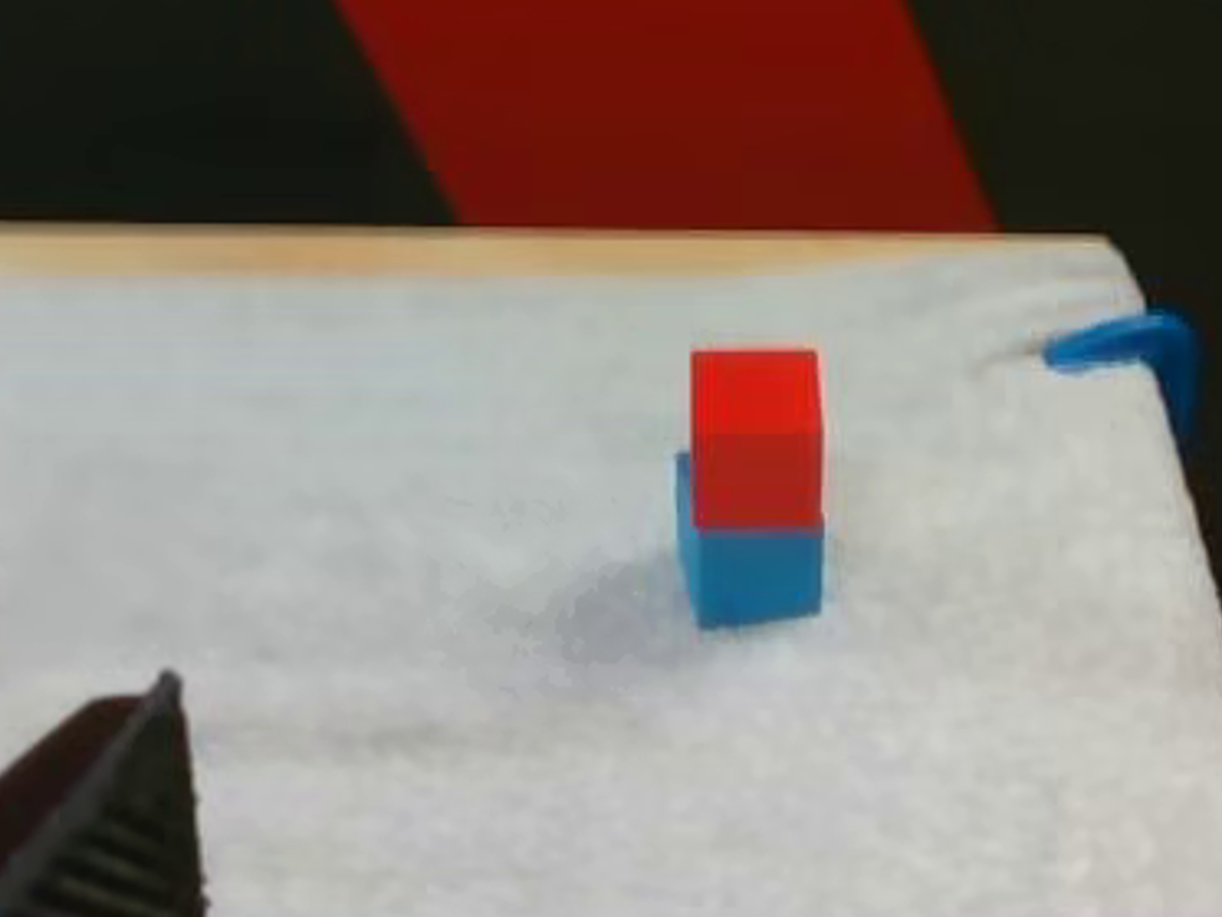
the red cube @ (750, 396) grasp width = 38 mm
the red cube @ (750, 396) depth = 585 mm
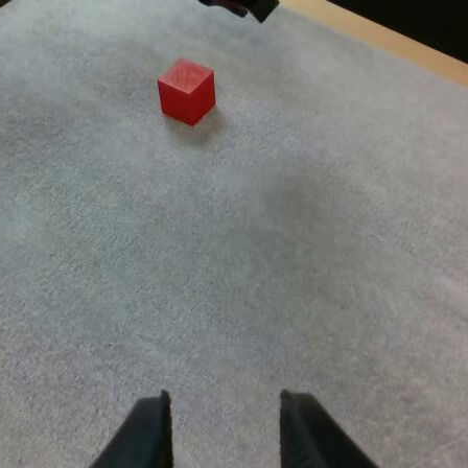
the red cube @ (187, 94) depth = 585 mm
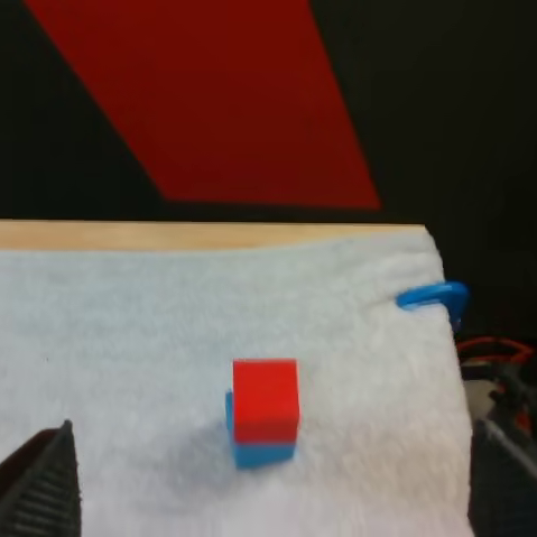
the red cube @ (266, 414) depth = 393 mm
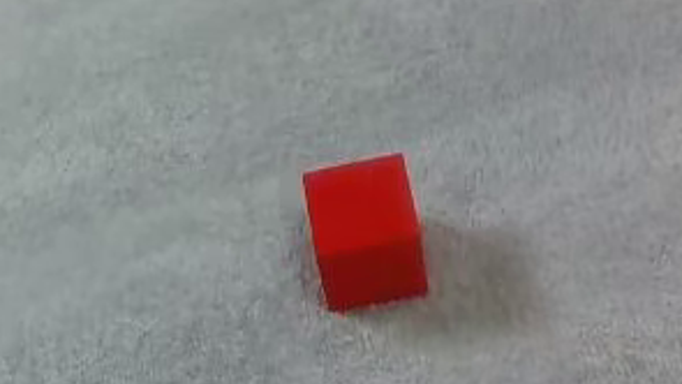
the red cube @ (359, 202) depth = 514 mm
